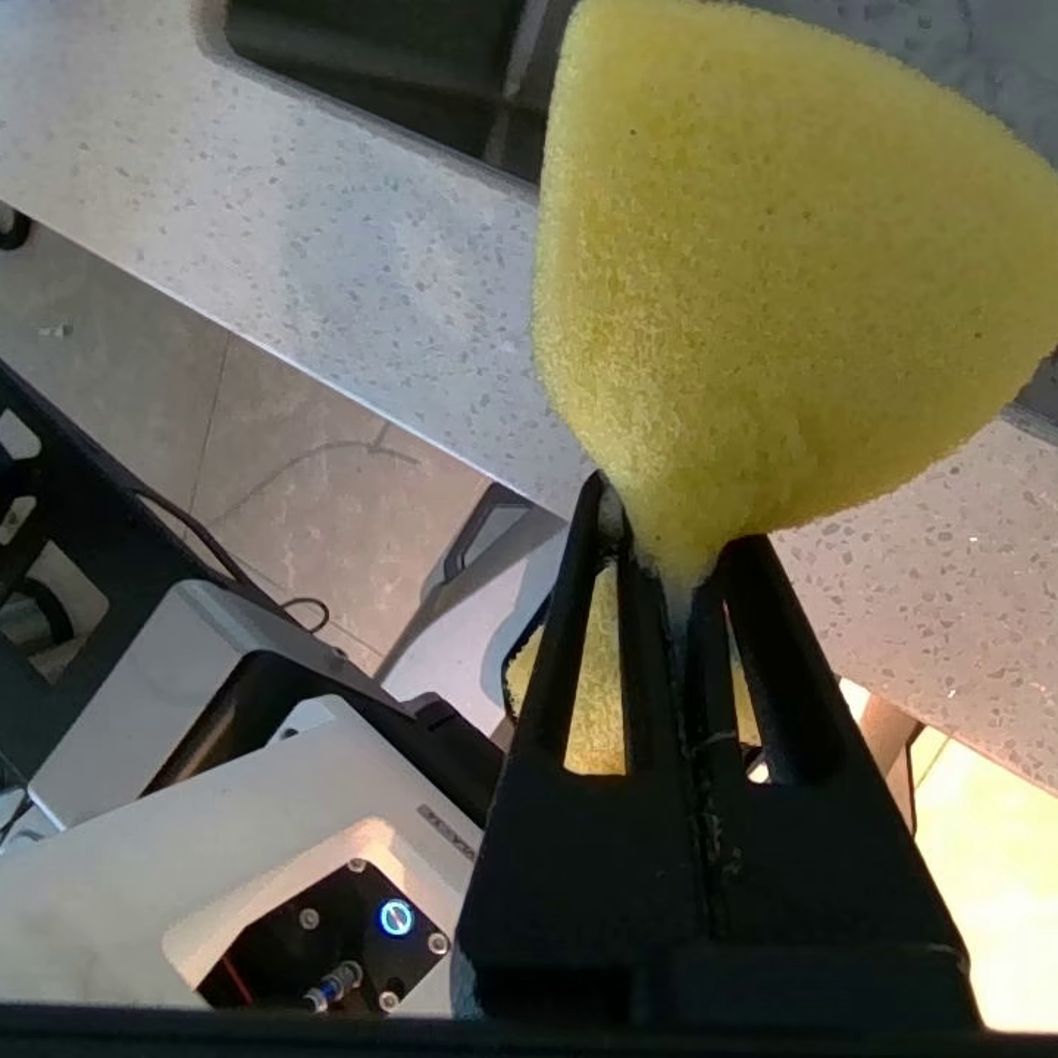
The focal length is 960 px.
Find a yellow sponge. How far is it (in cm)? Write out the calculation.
Location: (819, 259)
Opposite edges: (540, 367), (969, 103)
Size in pixels = √((969 − 540)² + (367 − 103)²) = 504 px
True size ≈ 4.9 cm
Depth = focal length × true size / size in pixels = 960 × 4.9 / 504 = 9.3 cm
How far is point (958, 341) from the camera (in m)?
0.093
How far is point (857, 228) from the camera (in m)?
0.089
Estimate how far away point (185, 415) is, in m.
1.668
